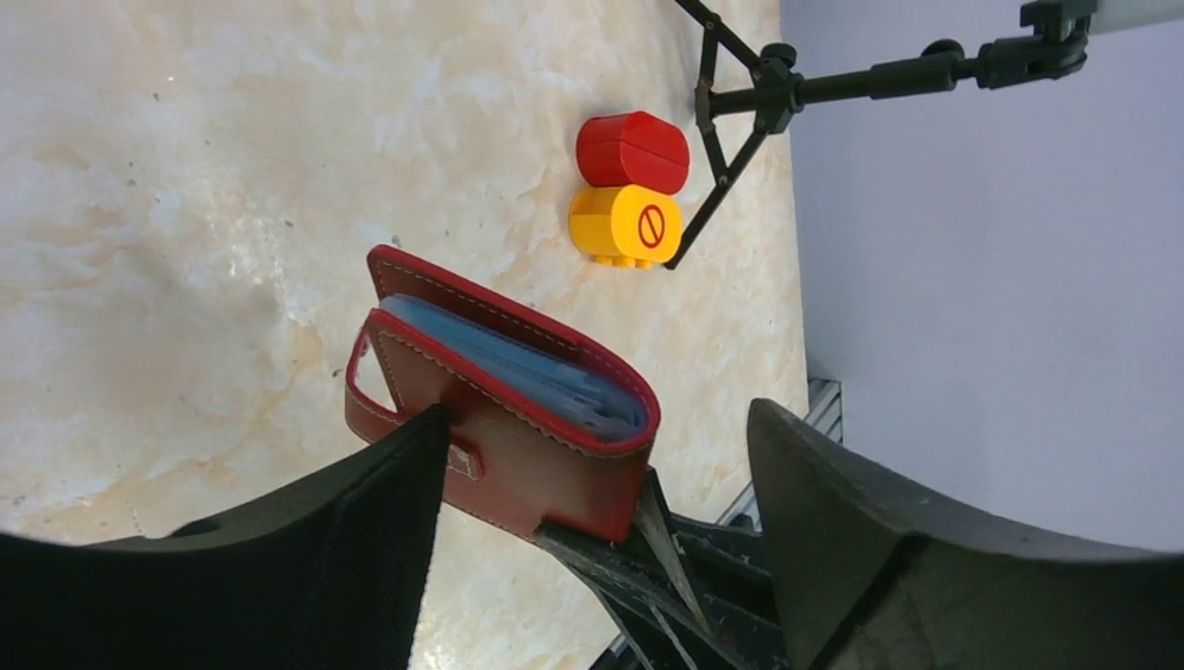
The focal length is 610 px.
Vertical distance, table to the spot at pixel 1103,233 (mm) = 214
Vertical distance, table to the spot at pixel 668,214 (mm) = 32
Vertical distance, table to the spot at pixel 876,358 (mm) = 46
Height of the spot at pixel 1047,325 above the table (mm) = 186
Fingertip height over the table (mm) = 144
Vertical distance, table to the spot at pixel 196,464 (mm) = 0
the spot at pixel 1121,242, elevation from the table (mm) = 225
